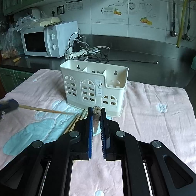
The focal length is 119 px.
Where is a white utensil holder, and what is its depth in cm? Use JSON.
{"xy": [95, 89], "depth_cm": 32.4}
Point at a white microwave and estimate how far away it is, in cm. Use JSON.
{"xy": [49, 40], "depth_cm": 77.6}
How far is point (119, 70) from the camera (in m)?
0.335
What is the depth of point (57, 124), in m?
0.333
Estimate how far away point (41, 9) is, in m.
0.996
